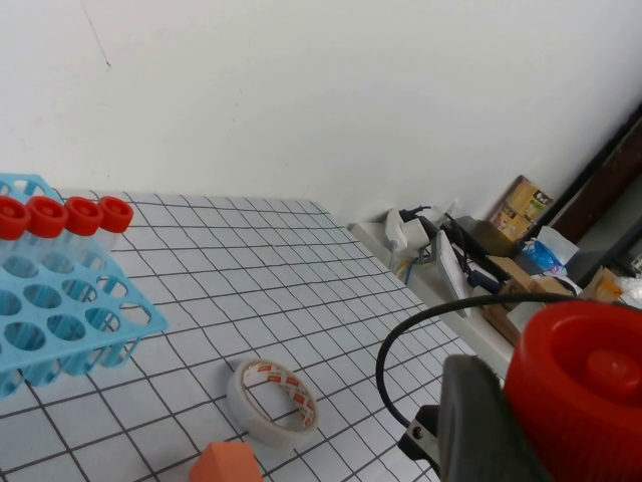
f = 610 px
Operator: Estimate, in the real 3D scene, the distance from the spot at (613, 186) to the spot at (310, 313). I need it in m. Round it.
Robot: 1.82 metres
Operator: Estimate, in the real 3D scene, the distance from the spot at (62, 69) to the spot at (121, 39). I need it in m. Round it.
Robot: 0.06 metres
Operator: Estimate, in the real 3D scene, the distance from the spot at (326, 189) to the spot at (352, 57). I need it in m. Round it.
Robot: 0.27 metres
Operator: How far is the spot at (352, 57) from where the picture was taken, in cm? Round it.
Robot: 86 centimetres
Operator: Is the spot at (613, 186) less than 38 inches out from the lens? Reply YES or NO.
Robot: NO
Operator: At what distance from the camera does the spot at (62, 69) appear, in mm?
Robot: 564 millimetres
